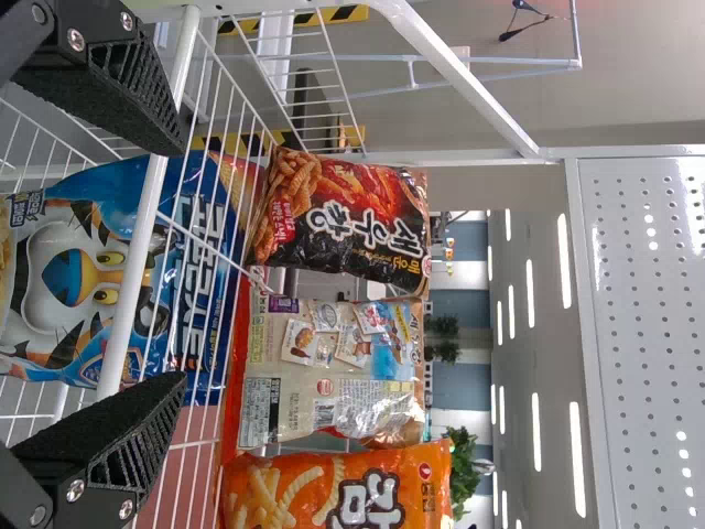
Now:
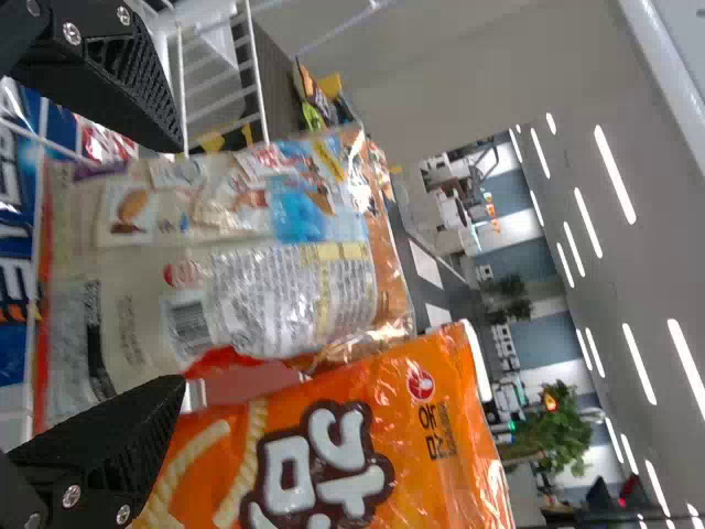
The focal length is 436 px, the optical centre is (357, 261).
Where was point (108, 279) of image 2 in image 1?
[286, 380]
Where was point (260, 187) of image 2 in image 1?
[368, 340]
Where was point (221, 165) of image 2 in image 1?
[348, 318]
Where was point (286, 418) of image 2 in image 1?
[355, 473]
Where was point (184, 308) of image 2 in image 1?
[324, 407]
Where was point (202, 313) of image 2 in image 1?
[332, 411]
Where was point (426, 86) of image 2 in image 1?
hidden
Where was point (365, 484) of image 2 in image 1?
[391, 517]
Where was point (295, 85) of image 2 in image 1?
[331, 136]
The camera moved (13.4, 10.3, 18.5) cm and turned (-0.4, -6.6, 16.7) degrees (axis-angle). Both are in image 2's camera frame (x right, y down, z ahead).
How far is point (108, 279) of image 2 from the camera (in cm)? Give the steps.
Same point in image 1: (286, 380)
Lens distortion: small
With the camera's turn undone = (286, 380) rotated by (0.4, 6.6, -16.7) degrees = (372, 384)
Disparity in x = 372 - 108 = 264 px
Pixels from centre = 372 - 357 = 15 px
Depth = (focal length * move right - pixels from centre * move ahead) / disparity = (436 * 13.4 - 15 * 18.5) / 264 = (5842.4 - 277.5) / 264 = 5564.9 / 264 = 21.1 cm
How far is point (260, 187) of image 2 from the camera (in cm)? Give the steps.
Same point in image 1: (368, 340)
Lens distortion: small
With the camera's turn undone = (368, 340) rotated by (0.4, 6.6, -16.7) degrees = (440, 324)
Disparity in x = 440 - 260 = 180 px
Pixels from centre = 440 - 357 = 83 px
Depth = (focal length * move right - pixels from centre * move ahead) / disparity = (436 * 13.4 - 83 * 18.5) / 180 = (5842.4 - 1535.5) / 180 = 4306.9 / 180 = 23.9 cm
